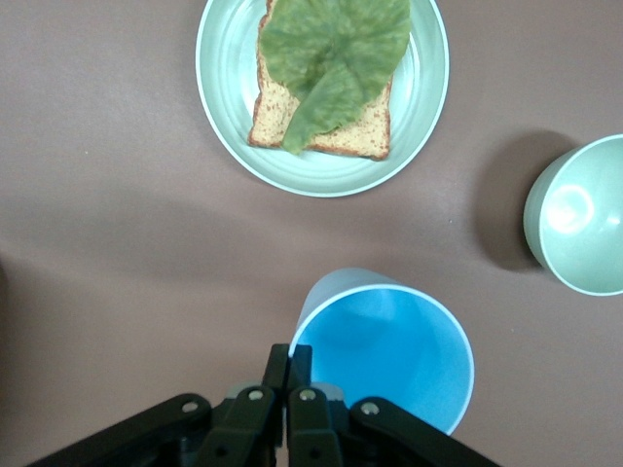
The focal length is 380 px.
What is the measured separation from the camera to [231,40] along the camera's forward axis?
0.296m

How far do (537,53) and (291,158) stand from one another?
9.36 inches

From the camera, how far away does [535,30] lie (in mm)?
328

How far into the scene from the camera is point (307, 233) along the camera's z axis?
1.121ft

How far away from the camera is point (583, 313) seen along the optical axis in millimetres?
386

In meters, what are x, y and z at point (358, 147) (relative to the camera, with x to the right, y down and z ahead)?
(0.036, -0.074, 0.309)

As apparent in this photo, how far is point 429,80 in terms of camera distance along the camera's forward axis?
0.312m

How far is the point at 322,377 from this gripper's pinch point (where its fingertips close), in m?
0.044

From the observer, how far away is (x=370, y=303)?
9.18 inches

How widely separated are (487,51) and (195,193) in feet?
0.929

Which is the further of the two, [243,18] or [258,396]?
[243,18]

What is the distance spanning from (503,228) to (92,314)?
0.389 metres

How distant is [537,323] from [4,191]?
19.94 inches

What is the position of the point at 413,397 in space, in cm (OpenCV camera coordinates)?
(4.6, 7.5, 17.6)

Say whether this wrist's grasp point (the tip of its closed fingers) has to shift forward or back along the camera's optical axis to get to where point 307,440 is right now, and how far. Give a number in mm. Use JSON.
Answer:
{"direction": "back", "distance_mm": 75}

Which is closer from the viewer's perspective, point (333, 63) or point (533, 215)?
point (333, 63)

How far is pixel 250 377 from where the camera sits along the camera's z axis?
36.2 centimetres

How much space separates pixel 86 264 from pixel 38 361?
0.339 feet

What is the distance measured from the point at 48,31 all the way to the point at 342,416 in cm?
35.1

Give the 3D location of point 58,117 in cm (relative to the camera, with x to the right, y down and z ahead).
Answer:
(-20.7, -9.8, 30.3)

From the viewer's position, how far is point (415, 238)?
35.3 cm

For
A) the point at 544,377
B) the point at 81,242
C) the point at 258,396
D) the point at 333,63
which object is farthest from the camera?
the point at 544,377

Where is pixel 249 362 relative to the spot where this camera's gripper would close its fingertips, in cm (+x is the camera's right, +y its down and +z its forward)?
(-5.2, 5.7, 19.5)

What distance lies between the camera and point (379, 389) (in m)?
0.194

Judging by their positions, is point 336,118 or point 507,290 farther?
point 507,290

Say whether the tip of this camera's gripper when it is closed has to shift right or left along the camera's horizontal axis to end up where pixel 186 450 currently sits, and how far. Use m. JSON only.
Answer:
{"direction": "left", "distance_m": 0.027}

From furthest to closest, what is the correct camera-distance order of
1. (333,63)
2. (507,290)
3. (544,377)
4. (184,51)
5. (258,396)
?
1. (544,377)
2. (507,290)
3. (184,51)
4. (333,63)
5. (258,396)
